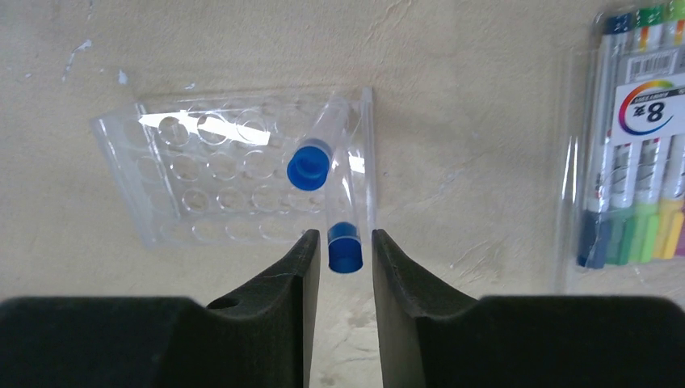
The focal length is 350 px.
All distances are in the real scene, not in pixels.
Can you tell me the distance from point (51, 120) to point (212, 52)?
0.363 ft

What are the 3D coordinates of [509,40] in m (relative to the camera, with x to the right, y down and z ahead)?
(0.076, -0.076, 0.165)

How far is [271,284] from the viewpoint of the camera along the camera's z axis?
86 millimetres

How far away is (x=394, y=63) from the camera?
17.4 centimetres

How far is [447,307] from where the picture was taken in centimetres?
7.1

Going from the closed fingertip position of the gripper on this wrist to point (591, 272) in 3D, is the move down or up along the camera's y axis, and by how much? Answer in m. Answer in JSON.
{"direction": "down", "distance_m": 0.033}

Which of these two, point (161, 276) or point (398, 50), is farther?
point (161, 276)

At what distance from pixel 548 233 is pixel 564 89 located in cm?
8.8

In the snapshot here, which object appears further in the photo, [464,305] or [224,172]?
[224,172]

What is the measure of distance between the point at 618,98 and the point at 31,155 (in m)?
0.326

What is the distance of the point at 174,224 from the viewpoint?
231 mm

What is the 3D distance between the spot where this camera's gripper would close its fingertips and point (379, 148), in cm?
6.6

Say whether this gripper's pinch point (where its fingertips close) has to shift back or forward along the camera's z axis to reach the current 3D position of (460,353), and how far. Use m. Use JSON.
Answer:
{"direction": "back", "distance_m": 0.107}

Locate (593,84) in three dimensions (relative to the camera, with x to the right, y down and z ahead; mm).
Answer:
(118, -56, 167)

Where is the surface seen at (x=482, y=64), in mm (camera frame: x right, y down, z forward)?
(66, -66, 171)

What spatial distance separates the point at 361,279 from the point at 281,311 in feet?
0.594

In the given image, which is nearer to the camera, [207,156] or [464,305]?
[464,305]

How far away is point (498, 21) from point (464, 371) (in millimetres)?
168

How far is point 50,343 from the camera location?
0.032 metres

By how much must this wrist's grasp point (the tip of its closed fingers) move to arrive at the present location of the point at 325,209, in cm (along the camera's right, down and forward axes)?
(-1.3, -0.9, 6.7)

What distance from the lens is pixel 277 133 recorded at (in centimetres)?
19.5

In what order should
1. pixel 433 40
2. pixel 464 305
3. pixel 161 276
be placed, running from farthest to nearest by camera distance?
1. pixel 161 276
2. pixel 433 40
3. pixel 464 305

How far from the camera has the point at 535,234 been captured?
21.6 centimetres

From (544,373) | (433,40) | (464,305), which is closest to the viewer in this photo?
(544,373)

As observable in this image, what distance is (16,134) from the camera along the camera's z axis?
0.680ft

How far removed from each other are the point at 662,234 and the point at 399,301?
0.205 meters

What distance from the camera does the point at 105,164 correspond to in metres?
0.213
